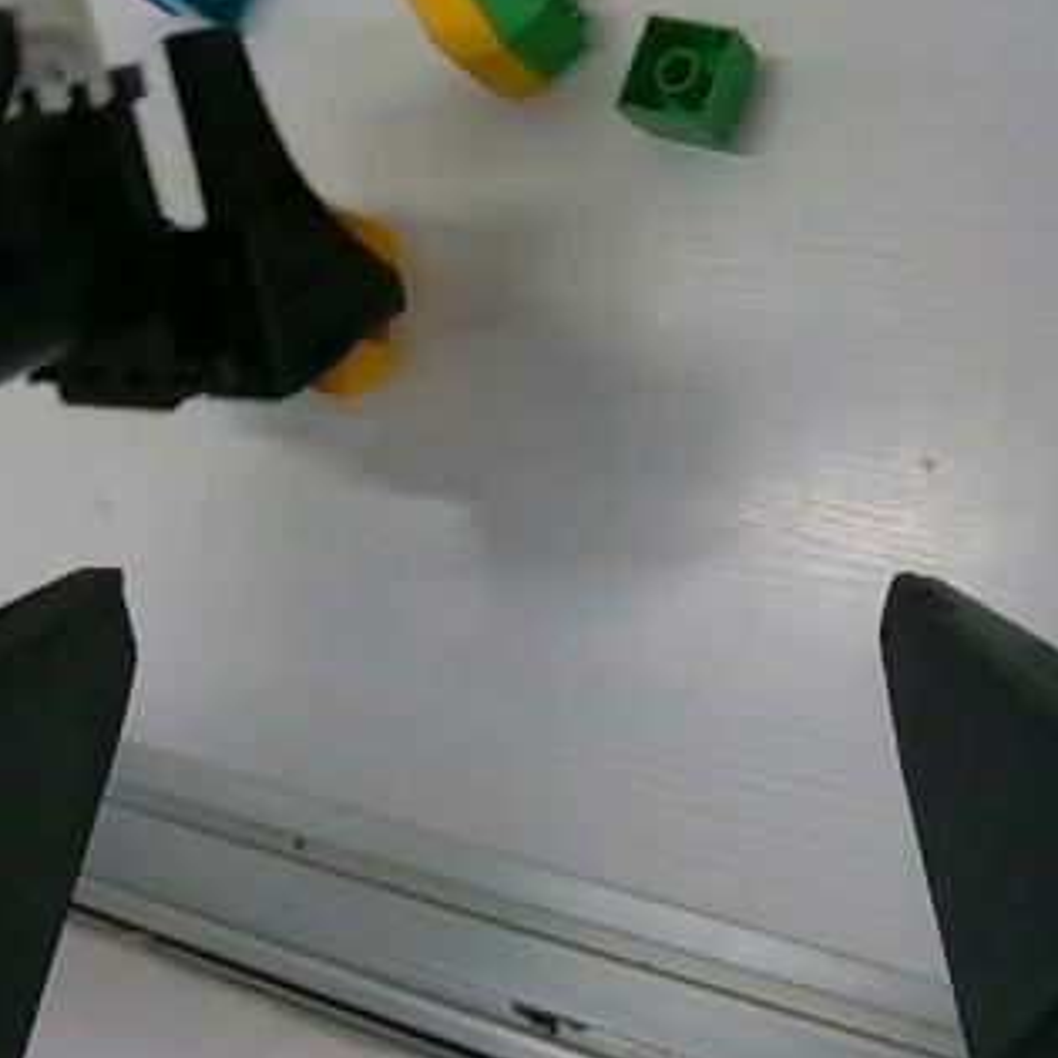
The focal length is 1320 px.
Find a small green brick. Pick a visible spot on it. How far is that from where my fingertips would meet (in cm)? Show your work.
Where the fingertips would meet: at (501, 607), depth ≈ 14.9 cm
Small green brick: at (693, 75), depth ≈ 39.5 cm
Ahead = object depth - fingertip depth = 39.5 - 14.9 = 24.6 cm
Right of the fingertips ≈ 4.8 cm
Down from the fingertips ≈ -12.8 cm
Total distance = sqrt(ahead^2 + right^2 + down^2) = sqrt(24.6^2 + 4.8^2 + (-12.8)^2) = 28.1 cm
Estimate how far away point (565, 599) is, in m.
0.41
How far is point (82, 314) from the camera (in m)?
0.34
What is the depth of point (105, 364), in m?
0.36
